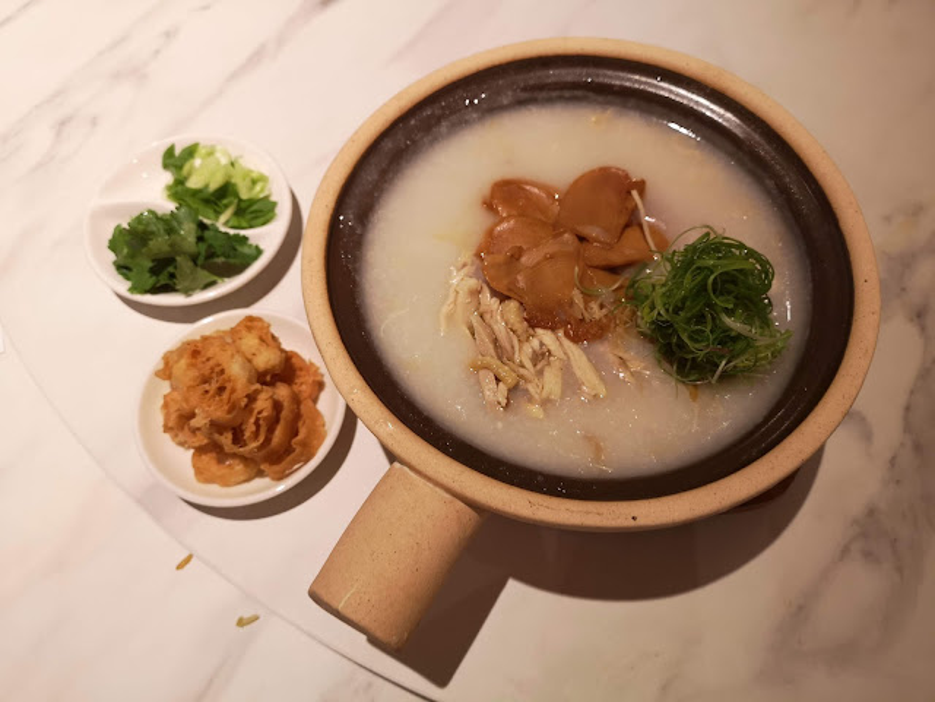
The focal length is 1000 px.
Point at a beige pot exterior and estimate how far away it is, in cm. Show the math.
Pixel: (570, 508)
Edges: (307, 297), (872, 337)
Apparent size = √((872 - 307)² + (337 - 297)²) = 566 px
True size ≈ 20.6 cm
Depth = focal length · true size / apparent size = 1000 · 20.6 / 566 = 36.4 cm
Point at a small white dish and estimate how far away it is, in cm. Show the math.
Pixel: (180, 457)
Edges: (155, 477), (319, 353)
Apparent size = √((319 - 155)² + (477 - 353)²) = 206 px
True size ≈ 9.2 cm
Depth = focal length · true size / apparent size = 1000 · 9.2 / 206 = 44.7 cm
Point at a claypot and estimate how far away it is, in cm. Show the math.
Pixel: (487, 483)
Edges: (311, 588), (798, 123)
Apparent size = √((798 - 311)² + (588 - 123)²) = 673 px
True size ≈ 25.4 cm
Depth = focal length · true size / apparent size = 1000 · 25.4 / 673 = 37.7 cm
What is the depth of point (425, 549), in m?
0.36
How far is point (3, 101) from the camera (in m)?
0.55
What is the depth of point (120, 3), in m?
0.57
